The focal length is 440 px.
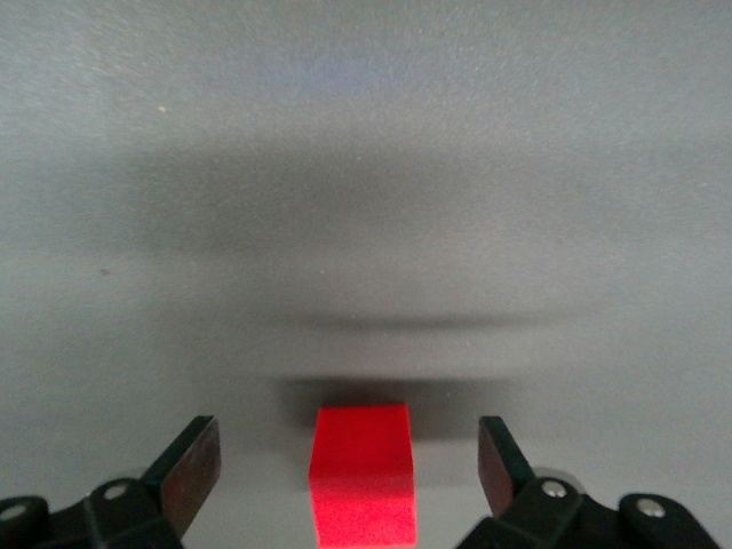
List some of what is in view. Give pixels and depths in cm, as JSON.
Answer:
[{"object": "red cube", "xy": [363, 476], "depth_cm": 13.4}]

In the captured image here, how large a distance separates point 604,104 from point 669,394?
11.0cm

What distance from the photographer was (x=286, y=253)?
0.147 meters

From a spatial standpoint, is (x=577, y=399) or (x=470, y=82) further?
(x=577, y=399)

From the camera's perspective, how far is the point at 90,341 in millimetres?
158

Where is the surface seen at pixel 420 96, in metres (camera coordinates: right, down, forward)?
(0.015, -0.054, 0.131)

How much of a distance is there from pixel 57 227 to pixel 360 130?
104 mm

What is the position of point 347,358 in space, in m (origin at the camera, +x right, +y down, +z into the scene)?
(-0.008, 0.030, 0.160)

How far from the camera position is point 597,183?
14.0 centimetres

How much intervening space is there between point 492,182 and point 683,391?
0.111 meters

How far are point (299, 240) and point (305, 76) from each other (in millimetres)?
50

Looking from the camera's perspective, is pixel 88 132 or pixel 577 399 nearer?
pixel 88 132

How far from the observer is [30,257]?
14.7 centimetres

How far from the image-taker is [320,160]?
5.41 inches

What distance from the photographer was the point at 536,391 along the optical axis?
165 mm

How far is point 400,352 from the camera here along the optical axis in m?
0.160

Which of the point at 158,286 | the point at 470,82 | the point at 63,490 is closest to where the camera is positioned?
the point at 470,82

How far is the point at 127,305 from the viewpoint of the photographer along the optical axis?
0.504ft
